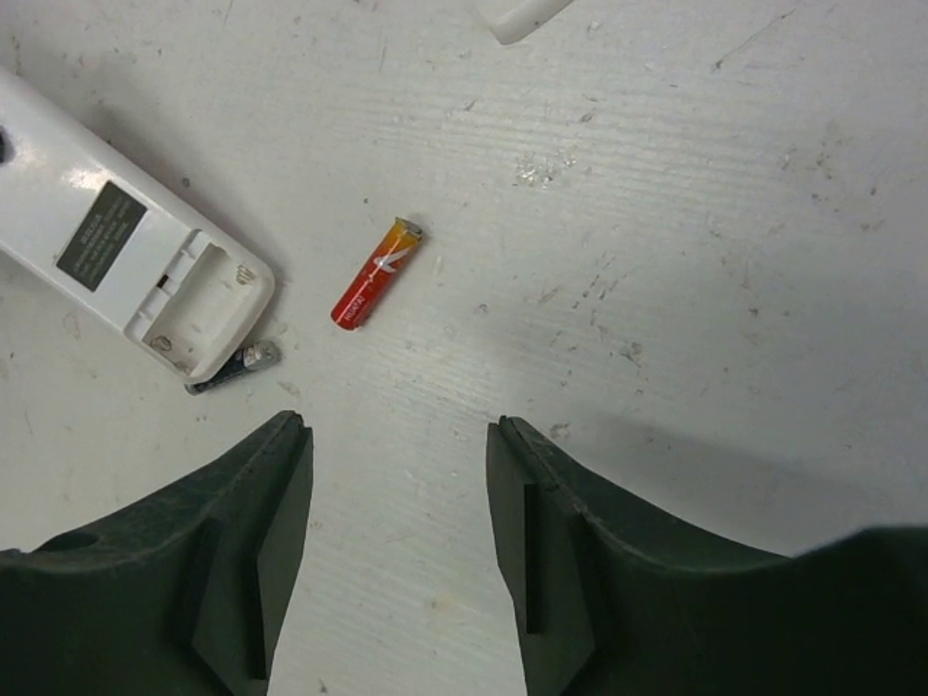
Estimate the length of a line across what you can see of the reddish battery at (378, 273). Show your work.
Actual size ≈ 4.4 cm
Edges: (341, 328), (413, 225)
Size in pixels = √((413 - 341)² + (328 - 225)²) = 126 px
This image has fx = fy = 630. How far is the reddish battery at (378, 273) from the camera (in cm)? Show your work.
Depth = focal length × actual size / size in pixels = 630 × 4.4 / 126 = 22.0 cm
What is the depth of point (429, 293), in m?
0.213
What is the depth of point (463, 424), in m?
0.215
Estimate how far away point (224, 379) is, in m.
0.250
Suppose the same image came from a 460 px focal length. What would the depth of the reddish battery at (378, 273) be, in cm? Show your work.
Depth = focal length × actual size / size in pixels = 460 × 4.4 / 126 = 16.1 cm
